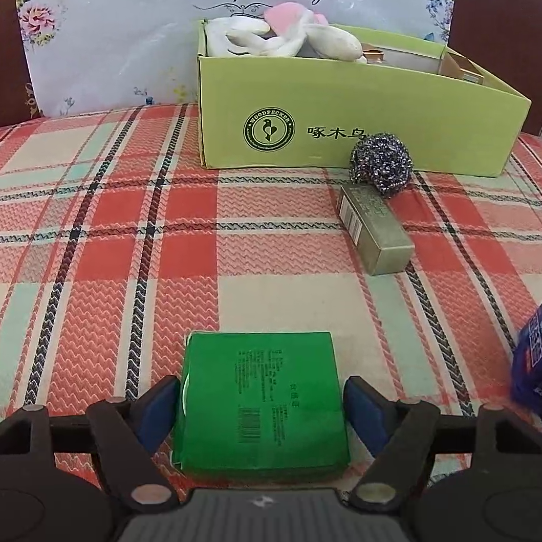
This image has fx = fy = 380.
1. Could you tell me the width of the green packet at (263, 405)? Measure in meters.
Looks like 0.06 metres.
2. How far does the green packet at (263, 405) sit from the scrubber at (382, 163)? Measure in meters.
That's roughly 0.16 metres.
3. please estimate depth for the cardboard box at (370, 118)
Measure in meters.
I'd say 0.25 metres.
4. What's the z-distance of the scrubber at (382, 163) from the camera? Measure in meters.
0.22 metres or so.
